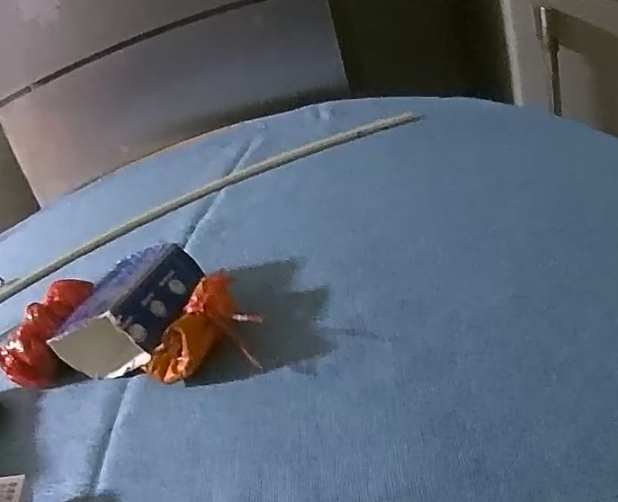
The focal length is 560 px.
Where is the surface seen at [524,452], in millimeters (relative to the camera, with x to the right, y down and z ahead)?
(87, 76, 198)

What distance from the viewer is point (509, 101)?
0.859 m

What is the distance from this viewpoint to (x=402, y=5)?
1356 mm

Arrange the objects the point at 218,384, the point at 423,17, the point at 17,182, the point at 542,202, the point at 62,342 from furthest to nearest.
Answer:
the point at 423,17 > the point at 17,182 > the point at 542,202 > the point at 62,342 > the point at 218,384

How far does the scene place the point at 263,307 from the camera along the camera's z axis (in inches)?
13.25

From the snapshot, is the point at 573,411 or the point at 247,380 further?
the point at 247,380

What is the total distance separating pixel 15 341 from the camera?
32.8cm

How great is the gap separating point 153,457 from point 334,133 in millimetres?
438

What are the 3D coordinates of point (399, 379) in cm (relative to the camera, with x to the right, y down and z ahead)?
(4.3, 5.9, 25.2)

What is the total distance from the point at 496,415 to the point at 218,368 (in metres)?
0.152

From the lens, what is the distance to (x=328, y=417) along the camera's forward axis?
24.3 centimetres

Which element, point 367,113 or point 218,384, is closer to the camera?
point 218,384

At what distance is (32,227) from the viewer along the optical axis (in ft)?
2.234

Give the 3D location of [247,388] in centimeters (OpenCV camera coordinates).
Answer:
(-3.1, 6.9, 27.5)

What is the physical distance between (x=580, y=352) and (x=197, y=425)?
191 mm

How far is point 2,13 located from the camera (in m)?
0.744

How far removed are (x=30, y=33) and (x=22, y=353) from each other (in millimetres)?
666

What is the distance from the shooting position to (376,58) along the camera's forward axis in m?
1.425

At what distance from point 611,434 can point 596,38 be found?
73.2cm

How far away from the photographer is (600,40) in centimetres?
71.8

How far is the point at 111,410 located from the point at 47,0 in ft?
2.389

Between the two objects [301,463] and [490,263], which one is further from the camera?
[490,263]

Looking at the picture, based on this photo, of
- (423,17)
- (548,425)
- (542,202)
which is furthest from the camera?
(423,17)
